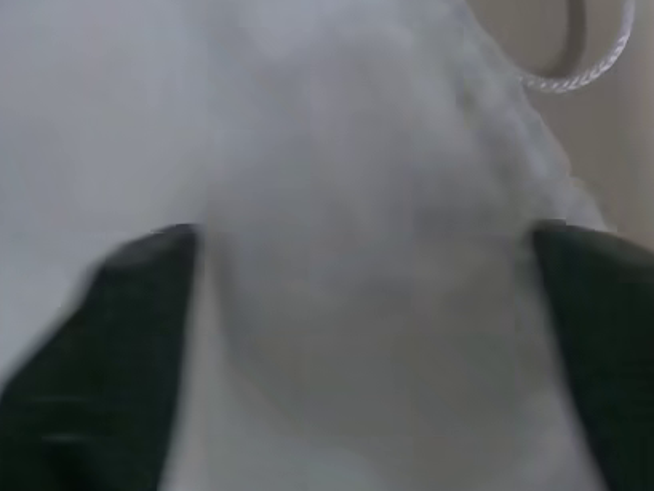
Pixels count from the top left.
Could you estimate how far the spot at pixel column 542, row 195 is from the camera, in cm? 10.7
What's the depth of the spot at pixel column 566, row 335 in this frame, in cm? 8.5
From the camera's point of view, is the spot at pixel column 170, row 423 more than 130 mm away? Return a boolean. false
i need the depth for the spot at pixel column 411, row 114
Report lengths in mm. 108
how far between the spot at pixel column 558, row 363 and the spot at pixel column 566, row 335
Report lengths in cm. 0.9
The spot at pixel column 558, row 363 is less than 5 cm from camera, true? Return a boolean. false
